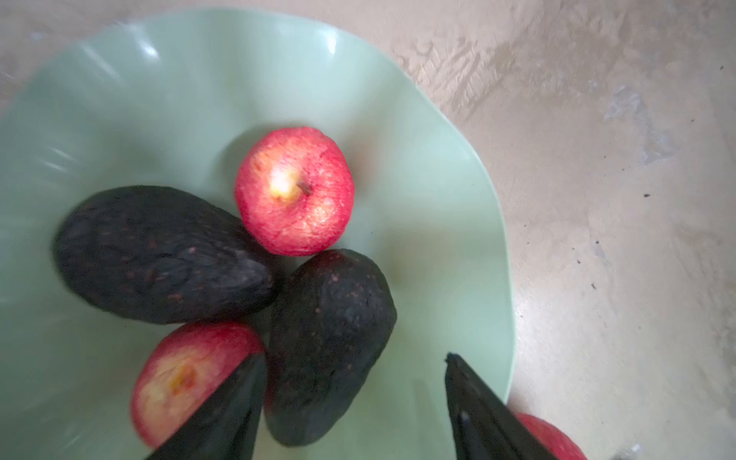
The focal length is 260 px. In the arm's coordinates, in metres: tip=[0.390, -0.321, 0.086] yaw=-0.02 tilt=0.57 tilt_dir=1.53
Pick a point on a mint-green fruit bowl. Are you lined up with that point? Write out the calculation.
Mint-green fruit bowl: pixel (154, 104)
Going straight down, the gripper lands at: (352, 360)
Gap right in the picture ≈ -0.092 m
Gap up in the picture ≈ 0.106 m
Picture right, in the arm's axes = (cos(yaw), sin(yaw)) = (cos(-0.02), sin(-0.02)) = (1.000, -0.020)
Picture up, in the arm's axes = (-sin(yaw), cos(yaw)) = (0.020, 1.000)
Move = gap right · picture right + gap up · picture up = -0.092 · (1.000, -0.020) + 0.106 · (0.020, 1.000) = (-0.090, 0.108) m
Goal = tip + move = (0.390, -0.321) + (-0.090, 0.108) = (0.300, -0.213) m
Distance to move = √((-0.090)² + 0.108²) = 0.141 m
Lined up (within 0.02 m)? 0.141 ≥ 0.02, so no
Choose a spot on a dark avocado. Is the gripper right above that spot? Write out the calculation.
Dark avocado: pixel (333, 320)
Going straight down, the gripper lands at: (352, 360)
Gap right in the picture ≈ -0.008 m
Gap up in the picture ≈ 0.016 m
Picture right, in the arm's axes = (cos(yaw), sin(yaw)) = (cos(-0.02), sin(-0.02)) = (1.000, -0.020)
Picture up, in the arm's axes = (-sin(yaw), cos(yaw)) = (0.020, 1.000)
Move = gap right · picture right + gap up · picture up = -0.008 · (1.000, -0.020) + 0.016 · (0.020, 1.000) = (-0.008, 0.016) m
Goal = tip + move = (0.390, -0.321) + (-0.008, 0.016) = (0.382, -0.305) m
Distance to move = √((-0.008)² + 0.016²) = 0.018 m
Lined up (within 0.02 m)? 0.018 < 0.02, so yes
